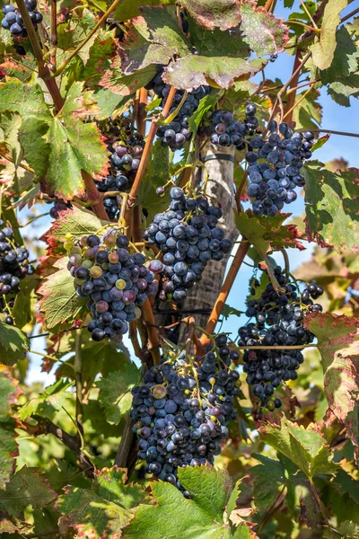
**longest dimension the red-tinged leaf at x=74, y=146**
12.7 centimeters

**Please report the distance between the lens and the vine leaf at x=188, y=510.**
104.1 centimeters

**Work out how long the hanging bunch of grapes at x=185, y=410 is.**
17.5 centimeters

**Could you tell me whether the hanging bunch of grapes at x=185, y=410 would fit into a gap 28 centimeters wide?**
yes

**the grape stem at x=148, y=149, width**
0.8 centimeters

**How far away from the viewer does the hanging bunch of grapes at x=185, y=410 sit?**
111.4 centimeters

